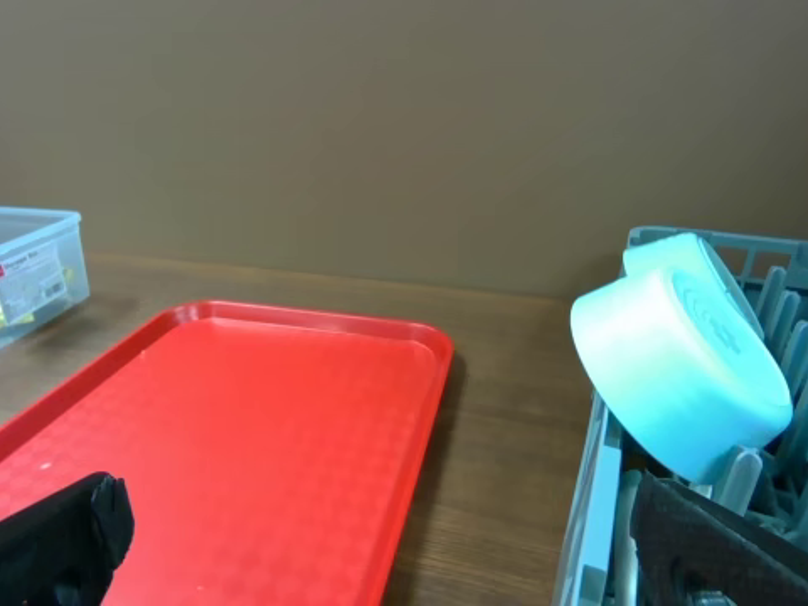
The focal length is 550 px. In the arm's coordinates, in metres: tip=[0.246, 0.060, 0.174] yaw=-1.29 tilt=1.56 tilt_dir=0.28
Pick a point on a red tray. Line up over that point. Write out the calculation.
Red tray: at (255, 411)
Where the gripper would land: below the picture
Gap right in the picture: about -0.101 m
Gap up in the picture: about 0.277 m
Picture right, in the arm's axes = (cos(yaw), sin(yaw)) = (cos(-1.29), sin(-1.29)) = (0.277, -0.961)
Picture up, in the arm's axes = (-sin(yaw), cos(yaw)) = (0.961, 0.277)
Move = gap right * picture right + gap up * picture up = -0.101 * (0.277, -0.961) + 0.277 * (0.961, 0.277) = (0.238, 0.174) m
New position = tip + move = (0.246, 0.060) + (0.238, 0.174) = (0.484, 0.234) m
Length of the move = sqrt(0.238^2 + 0.174^2) = 0.295 m
Lined up already (within 0.02 m)? 0.295 >= 0.02, so no
